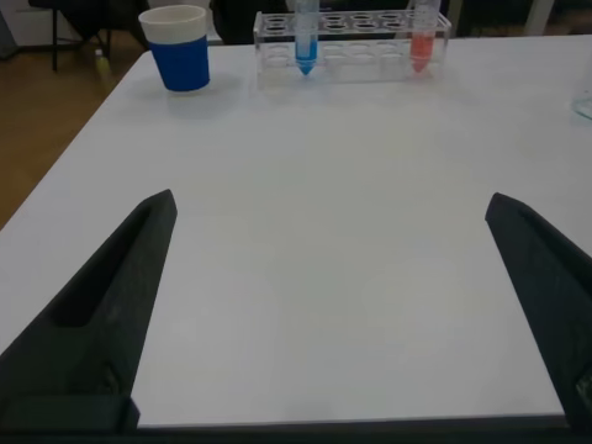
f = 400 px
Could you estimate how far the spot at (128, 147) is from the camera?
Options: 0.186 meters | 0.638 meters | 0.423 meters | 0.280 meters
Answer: 0.423 meters
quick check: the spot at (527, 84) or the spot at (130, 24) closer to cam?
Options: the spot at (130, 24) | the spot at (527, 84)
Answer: the spot at (527, 84)
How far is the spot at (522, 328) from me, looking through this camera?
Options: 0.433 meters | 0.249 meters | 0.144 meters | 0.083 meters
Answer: 0.249 meters
